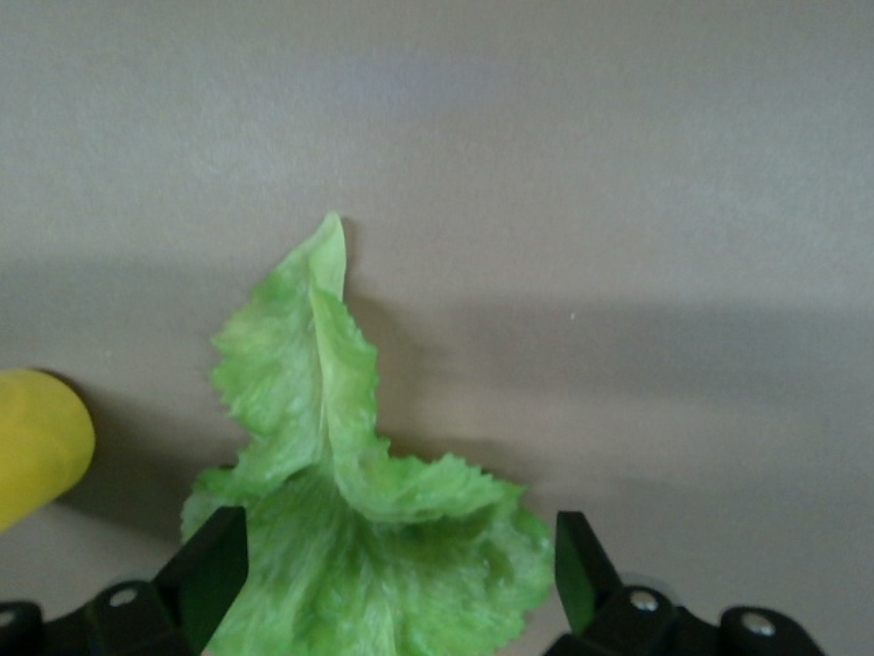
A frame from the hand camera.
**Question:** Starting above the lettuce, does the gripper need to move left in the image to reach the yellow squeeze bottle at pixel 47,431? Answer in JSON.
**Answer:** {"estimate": "yes"}

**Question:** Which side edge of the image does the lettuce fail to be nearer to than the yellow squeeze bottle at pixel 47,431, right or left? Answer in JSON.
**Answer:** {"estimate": "left"}

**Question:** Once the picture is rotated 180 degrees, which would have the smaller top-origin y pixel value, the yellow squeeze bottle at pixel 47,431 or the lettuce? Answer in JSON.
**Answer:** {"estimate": "the lettuce"}

